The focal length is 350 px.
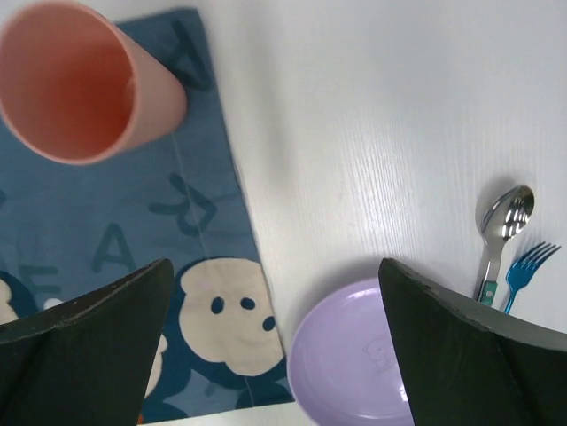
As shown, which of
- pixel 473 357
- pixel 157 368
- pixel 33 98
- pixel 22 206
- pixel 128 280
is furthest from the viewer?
pixel 157 368

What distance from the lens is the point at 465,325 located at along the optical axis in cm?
8.1

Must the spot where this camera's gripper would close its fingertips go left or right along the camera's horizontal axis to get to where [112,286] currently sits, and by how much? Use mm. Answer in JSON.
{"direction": "left", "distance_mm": 50}

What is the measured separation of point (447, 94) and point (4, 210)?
442mm

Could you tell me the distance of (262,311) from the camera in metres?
0.360

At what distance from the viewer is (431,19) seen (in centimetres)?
29.3

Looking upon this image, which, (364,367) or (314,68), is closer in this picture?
(314,68)

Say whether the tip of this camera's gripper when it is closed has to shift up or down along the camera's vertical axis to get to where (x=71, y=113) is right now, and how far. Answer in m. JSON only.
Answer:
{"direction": "up", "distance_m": 0.092}

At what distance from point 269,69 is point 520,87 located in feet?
0.730

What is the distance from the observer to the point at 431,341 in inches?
3.88

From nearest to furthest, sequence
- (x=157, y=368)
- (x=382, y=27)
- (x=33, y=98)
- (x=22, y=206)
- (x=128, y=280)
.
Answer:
(x=128, y=280)
(x=33, y=98)
(x=382, y=27)
(x=22, y=206)
(x=157, y=368)

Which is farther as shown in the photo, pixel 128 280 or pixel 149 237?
pixel 149 237

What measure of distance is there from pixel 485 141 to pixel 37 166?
1.396 feet

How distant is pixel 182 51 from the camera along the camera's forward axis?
305mm

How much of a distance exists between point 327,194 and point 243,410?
268 mm

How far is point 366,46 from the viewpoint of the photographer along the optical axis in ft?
0.983

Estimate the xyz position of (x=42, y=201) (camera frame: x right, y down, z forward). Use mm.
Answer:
(-241, -15, 343)

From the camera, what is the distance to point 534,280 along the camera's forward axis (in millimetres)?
346

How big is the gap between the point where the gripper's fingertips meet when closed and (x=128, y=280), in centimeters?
5.9

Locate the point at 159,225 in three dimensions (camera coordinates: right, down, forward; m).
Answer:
(-0.123, 0.010, 0.344)

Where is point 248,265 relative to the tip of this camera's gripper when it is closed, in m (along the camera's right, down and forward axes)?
(-0.031, 0.030, 0.201)

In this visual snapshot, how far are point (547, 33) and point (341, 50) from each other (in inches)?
6.89

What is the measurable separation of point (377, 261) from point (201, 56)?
0.254m

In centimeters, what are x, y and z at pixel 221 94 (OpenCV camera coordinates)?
(-5.6, -11.0, 31.4)

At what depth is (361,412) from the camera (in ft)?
1.289

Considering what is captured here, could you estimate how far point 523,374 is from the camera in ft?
0.203

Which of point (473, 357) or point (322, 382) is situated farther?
point (322, 382)
